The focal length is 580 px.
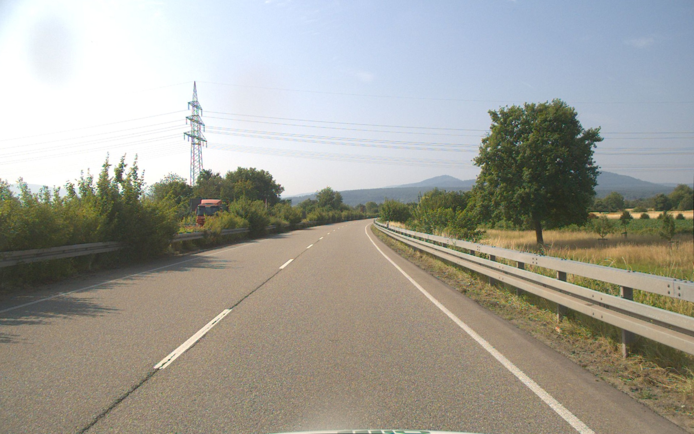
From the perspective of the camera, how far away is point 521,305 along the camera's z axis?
34.1ft

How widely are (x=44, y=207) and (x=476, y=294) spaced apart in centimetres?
1055

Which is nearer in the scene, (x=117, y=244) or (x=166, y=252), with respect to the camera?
(x=117, y=244)

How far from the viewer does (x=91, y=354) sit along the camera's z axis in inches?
259

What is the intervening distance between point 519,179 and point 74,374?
62.2m

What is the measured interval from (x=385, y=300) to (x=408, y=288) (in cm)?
206

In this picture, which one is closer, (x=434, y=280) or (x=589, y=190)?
(x=434, y=280)

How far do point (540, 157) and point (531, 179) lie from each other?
5.88 meters

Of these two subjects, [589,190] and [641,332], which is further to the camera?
[589,190]

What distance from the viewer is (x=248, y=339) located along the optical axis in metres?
7.44

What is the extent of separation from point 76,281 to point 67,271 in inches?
19.5

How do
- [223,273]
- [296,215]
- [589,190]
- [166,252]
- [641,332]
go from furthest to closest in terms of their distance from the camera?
[296,215] > [589,190] > [166,252] > [223,273] > [641,332]

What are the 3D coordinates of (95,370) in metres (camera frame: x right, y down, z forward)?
(-2.63, 1.52, 5.96)

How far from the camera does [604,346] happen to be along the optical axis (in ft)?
23.9

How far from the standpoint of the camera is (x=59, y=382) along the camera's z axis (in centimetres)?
554

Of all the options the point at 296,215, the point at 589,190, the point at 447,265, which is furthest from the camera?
the point at 296,215

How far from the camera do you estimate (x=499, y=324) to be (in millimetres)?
8695

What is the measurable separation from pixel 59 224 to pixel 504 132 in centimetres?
6043

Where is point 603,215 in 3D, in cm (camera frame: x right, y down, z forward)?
(2551, 22, 5943)

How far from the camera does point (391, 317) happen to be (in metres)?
9.21

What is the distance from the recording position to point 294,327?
840 cm

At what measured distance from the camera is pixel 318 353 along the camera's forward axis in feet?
22.1

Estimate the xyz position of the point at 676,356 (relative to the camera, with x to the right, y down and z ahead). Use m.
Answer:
(3.37, 1.42, 6.07)
